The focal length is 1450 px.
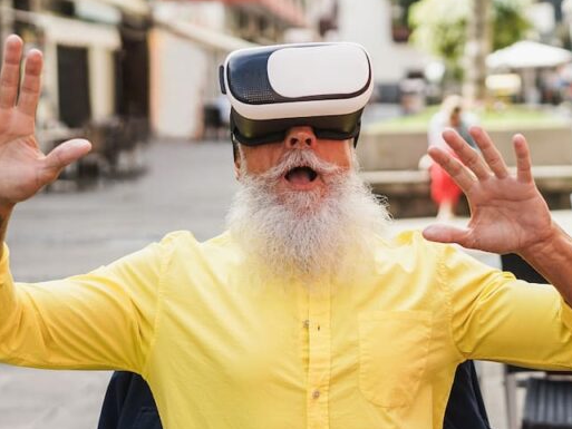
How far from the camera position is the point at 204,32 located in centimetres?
4496

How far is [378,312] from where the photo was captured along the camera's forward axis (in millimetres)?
2713

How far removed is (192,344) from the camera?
2.73m

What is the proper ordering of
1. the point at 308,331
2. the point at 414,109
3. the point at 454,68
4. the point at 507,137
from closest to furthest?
1. the point at 308,331
2. the point at 507,137
3. the point at 454,68
4. the point at 414,109

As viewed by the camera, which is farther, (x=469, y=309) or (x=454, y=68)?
(x=454, y=68)

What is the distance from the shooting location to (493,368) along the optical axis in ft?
24.3

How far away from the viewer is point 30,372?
24.9 feet

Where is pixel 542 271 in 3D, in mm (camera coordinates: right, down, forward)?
(443, 98, 2477)

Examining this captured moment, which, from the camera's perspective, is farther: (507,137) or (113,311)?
(507,137)

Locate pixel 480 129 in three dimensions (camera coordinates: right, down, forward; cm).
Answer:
(33, -15, 248)

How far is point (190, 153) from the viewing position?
3192cm

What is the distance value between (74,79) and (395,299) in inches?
1209

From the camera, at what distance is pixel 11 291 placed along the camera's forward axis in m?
2.65

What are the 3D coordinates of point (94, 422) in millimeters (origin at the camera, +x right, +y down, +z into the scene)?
(-845, 921, 6459)

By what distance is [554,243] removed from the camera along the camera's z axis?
2.46 metres

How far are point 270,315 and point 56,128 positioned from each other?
2038 cm

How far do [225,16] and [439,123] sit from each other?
39.0m

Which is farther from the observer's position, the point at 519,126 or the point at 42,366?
the point at 519,126

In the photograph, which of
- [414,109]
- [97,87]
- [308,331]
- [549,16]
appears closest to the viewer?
[308,331]

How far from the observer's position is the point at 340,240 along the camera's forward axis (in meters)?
2.75

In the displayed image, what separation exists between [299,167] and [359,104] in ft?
0.56

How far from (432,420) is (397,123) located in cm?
1378

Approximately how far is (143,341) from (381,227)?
52 centimetres
